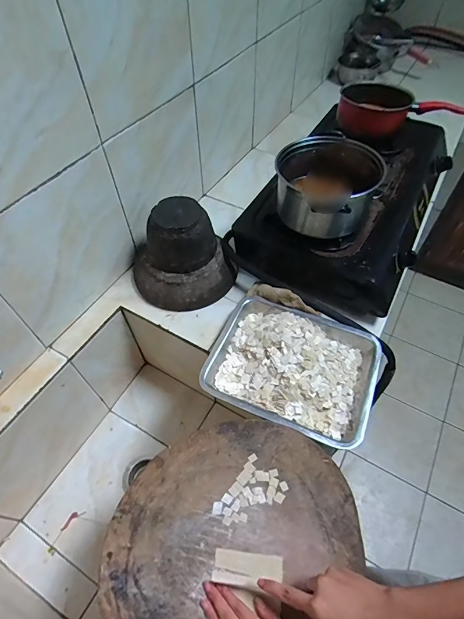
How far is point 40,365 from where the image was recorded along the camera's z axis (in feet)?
2.34

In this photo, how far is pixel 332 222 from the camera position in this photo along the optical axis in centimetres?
68.5

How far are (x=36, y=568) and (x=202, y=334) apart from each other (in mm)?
605

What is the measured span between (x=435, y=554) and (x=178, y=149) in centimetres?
143.6

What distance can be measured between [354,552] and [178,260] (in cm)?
58.3

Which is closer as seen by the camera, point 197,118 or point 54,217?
point 54,217

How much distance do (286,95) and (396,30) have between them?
53.8 cm

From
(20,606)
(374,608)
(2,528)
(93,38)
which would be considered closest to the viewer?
(374,608)

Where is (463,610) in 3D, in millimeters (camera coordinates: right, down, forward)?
(226, 294, 343)

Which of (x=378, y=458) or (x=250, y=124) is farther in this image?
(x=378, y=458)

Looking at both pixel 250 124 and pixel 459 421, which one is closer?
pixel 250 124

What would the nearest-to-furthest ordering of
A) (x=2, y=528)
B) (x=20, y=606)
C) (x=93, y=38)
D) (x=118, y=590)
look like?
(x=118, y=590) < (x=93, y=38) < (x=20, y=606) < (x=2, y=528)

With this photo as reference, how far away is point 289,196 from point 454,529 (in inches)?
48.73

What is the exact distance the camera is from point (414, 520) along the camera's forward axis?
1.19m

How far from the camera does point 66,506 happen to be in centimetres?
81.3

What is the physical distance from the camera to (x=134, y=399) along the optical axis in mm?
953

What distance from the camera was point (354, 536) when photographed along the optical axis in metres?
0.49

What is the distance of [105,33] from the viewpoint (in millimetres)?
559

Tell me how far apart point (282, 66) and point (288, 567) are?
1.26 metres

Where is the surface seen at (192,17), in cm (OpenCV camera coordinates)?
(-7.7, -57.4, 69.0)

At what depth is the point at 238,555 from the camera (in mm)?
481

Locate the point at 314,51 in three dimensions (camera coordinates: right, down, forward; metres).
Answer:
(0.291, -0.904, 1.231)

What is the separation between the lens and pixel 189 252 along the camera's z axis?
0.73 m
